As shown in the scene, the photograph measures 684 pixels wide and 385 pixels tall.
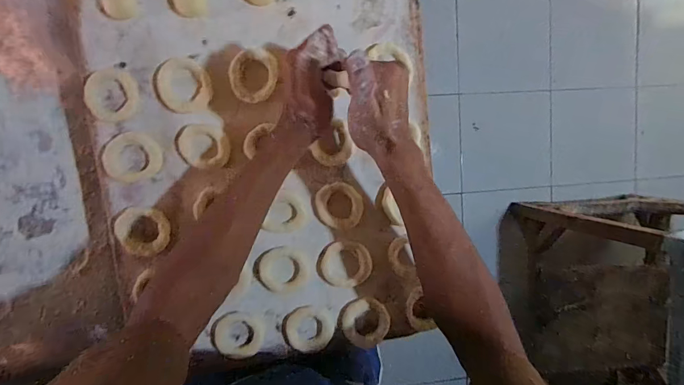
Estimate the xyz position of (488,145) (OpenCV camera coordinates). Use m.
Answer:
(0.584, -0.189, 1.509)

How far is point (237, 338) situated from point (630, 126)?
1846 millimetres

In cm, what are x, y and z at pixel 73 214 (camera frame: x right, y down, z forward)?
(-37.2, 3.1, 52.4)

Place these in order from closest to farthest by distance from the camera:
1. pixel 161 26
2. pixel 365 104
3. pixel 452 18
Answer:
pixel 365 104 < pixel 161 26 < pixel 452 18

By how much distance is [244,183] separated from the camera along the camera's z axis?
437 mm

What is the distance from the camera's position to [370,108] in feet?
1.063

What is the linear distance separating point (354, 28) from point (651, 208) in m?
1.598

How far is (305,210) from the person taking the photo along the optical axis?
49.2cm

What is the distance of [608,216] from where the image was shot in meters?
1.415

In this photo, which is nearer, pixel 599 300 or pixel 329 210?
pixel 329 210

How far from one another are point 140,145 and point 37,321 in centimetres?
31.4

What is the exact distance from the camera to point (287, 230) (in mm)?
493

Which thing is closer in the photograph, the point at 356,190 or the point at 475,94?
the point at 356,190

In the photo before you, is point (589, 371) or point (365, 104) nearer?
point (365, 104)

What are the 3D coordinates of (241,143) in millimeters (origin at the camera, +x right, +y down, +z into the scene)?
(-127, -62, 476)

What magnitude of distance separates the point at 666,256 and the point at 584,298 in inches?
17.05

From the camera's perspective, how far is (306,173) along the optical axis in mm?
482

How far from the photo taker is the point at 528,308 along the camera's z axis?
1603 millimetres

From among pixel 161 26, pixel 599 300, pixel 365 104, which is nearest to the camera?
pixel 365 104

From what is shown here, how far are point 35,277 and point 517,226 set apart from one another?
1548mm

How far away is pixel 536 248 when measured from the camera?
4.933 feet

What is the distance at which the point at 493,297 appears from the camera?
39.3 centimetres

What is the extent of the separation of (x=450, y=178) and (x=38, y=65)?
1373mm
